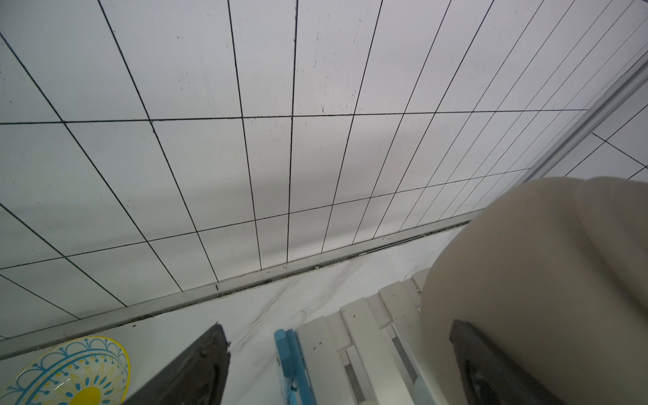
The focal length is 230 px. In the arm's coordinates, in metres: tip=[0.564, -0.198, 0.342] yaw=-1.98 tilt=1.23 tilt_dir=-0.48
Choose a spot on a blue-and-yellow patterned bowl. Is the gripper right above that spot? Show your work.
Blue-and-yellow patterned bowl: pixel (82, 374)
Spot straight below the gripper: (319, 357)
Gap right in the picture ≈ -0.269 m
Gap up in the picture ≈ 0.024 m (measured in the arm's xy plane; from this camera angle, the point appears below the landing spot)
Picture right, in the arm's axes = (cos(yaw), sin(yaw)) = (cos(-1.98), sin(-1.98)) = (-0.398, -0.917)
Picture up, in the arm's axes = (-sin(yaw), cos(yaw)) = (0.917, -0.398)
Move = gap right · picture right + gap up · picture up = -0.269 · (-0.398, -0.917) + 0.024 · (0.917, -0.398) = (0.129, 0.237) m
Target = tip + move = (0.564, -0.198) + (0.129, 0.237) = (0.693, 0.039) m
Distance to move = √(0.129² + 0.237²) = 0.270 m
Lined up (within 0.02 m)? 0.270 ≥ 0.02, so no
